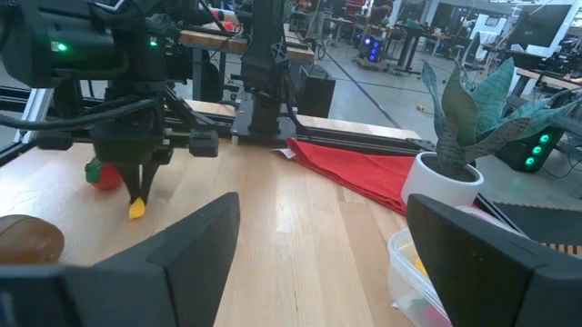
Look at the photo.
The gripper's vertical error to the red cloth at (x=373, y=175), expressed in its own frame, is 157 mm down.
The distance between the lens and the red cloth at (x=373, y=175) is 531 mm.
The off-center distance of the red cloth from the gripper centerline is 139 mm right.
